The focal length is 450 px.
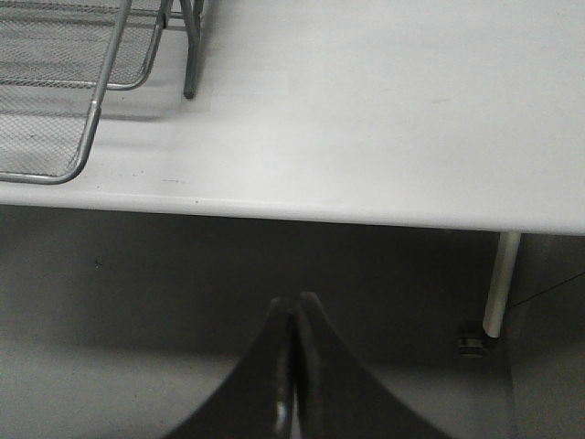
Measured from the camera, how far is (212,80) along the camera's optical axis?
452 mm

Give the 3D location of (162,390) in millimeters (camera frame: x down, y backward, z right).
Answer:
(408, -1021, -287)

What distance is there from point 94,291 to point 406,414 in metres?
1.172

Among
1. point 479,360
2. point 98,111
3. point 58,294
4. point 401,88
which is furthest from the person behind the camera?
point 58,294

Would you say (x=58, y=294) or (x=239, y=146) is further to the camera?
(x=58, y=294)

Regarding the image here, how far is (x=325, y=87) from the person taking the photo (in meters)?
0.448

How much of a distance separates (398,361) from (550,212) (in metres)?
0.727

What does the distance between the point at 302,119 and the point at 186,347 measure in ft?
2.586

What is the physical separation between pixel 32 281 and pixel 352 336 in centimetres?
79.7

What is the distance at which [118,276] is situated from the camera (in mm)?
1123

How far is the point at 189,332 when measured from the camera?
106.9 cm

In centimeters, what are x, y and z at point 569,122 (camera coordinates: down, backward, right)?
(-8.2, -42.9, 26.5)

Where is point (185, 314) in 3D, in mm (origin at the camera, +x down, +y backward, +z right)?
(253, -1084, -251)

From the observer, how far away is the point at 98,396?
3.343 feet

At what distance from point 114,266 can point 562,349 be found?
0.969 meters

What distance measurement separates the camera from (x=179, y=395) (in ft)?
3.335

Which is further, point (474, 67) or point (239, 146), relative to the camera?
point (474, 67)

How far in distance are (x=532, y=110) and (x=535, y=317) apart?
21.51 inches

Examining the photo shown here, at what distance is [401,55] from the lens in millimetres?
463

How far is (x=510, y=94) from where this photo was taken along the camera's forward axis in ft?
1.450

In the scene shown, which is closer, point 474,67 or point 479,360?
point 474,67

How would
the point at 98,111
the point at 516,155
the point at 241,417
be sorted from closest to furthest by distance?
the point at 241,417
the point at 98,111
the point at 516,155

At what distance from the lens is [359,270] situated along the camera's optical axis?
111.5 centimetres
